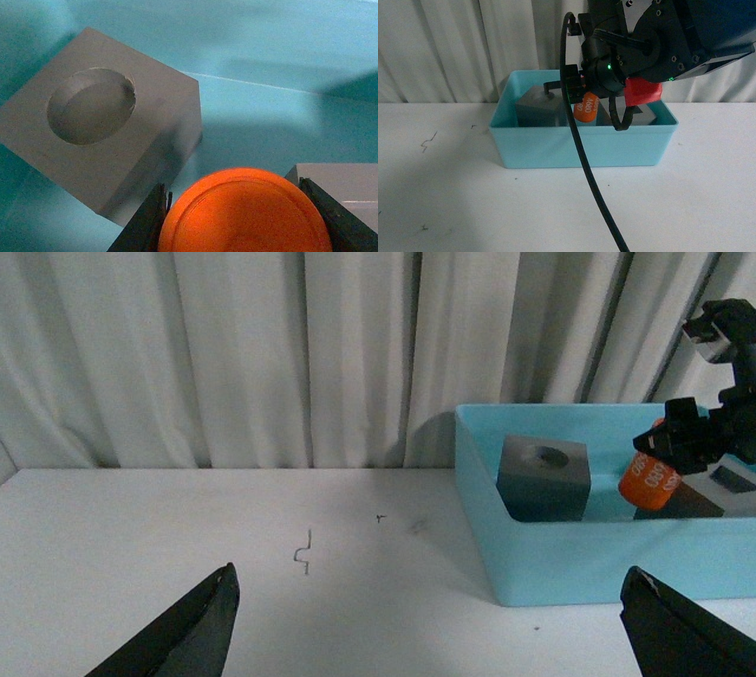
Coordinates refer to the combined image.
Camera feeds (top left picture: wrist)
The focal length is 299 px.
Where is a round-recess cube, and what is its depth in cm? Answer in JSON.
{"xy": [99, 121], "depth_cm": 17.6}
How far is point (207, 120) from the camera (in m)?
0.260
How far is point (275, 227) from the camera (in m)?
0.081
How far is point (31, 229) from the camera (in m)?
0.218
